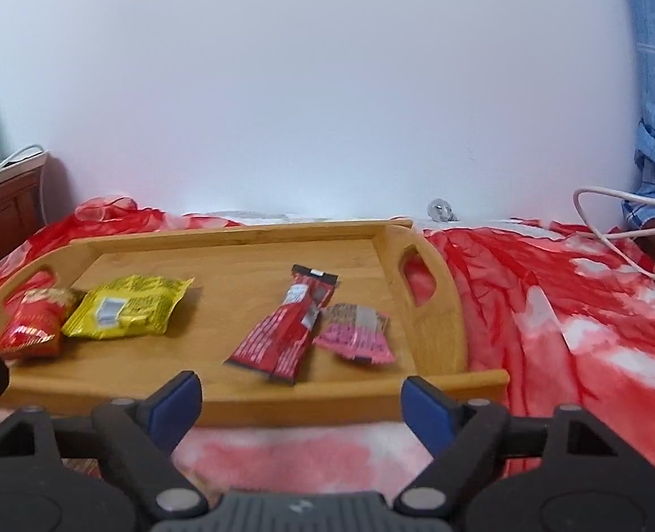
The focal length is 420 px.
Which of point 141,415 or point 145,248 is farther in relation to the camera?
point 145,248

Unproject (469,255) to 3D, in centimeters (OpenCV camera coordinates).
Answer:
(14.1, -1.1, 40.2)

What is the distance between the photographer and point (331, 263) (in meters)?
0.378

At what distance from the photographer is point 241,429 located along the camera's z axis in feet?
0.682

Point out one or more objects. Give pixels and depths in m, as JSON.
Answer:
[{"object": "yellow packet", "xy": [130, 308], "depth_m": 0.278}, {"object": "red nut packet", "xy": [31, 319], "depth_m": 0.240}, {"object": "wooden tray", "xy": [240, 263], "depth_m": 0.387}, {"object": "red bar", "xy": [288, 325], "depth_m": 0.252}, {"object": "pink-wrapped snack", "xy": [356, 333], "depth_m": 0.236}]

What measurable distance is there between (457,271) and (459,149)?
256mm

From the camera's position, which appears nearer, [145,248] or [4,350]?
[4,350]

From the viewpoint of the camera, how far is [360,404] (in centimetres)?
20.2

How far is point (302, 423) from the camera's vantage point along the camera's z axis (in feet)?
0.679

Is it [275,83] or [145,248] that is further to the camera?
[275,83]

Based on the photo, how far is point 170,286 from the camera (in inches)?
12.19

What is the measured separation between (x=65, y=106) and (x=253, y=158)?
359 mm

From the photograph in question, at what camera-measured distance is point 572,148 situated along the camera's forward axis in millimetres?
520

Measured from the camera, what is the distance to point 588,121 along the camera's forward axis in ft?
1.634

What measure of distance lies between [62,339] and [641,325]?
0.473m

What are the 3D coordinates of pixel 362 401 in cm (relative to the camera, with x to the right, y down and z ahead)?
(1.8, 6.7, 20.1)

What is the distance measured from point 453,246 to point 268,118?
0.316 metres

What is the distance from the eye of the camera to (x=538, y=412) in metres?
0.204
